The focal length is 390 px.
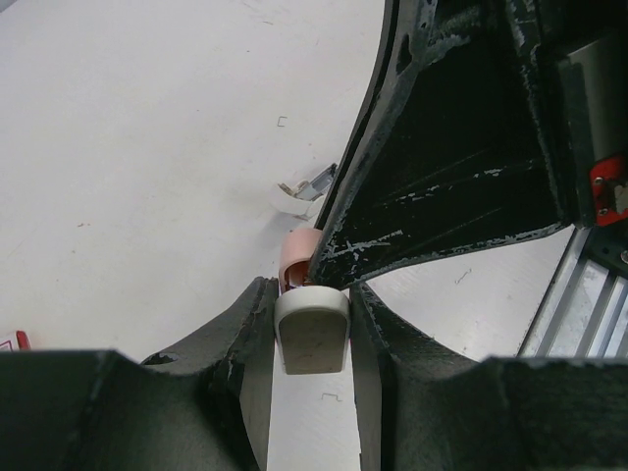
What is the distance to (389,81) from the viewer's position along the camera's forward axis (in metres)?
0.10

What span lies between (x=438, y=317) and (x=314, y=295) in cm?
25.7

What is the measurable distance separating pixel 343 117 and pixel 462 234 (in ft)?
1.08

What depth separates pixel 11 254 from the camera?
366 mm

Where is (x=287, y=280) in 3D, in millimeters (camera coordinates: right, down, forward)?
(-10, 15, 143)

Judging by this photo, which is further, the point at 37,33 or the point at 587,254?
the point at 37,33

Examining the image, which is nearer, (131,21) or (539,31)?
(539,31)

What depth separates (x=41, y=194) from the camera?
0.39m

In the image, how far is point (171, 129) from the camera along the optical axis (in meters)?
0.42

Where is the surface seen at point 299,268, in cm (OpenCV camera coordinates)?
(-0.5, 1.1, 14.3)

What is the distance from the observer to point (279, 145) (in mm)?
410

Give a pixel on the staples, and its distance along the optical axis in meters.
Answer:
(306, 191), 0.371 meters

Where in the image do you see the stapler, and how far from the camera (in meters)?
(313, 338), 0.131 meters

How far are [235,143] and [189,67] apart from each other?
4.78 inches

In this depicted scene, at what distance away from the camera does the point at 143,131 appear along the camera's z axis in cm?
41.5

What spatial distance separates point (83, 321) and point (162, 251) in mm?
92

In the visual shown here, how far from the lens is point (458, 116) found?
0.10m

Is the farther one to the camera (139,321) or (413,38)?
(139,321)

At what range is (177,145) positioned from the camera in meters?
0.41
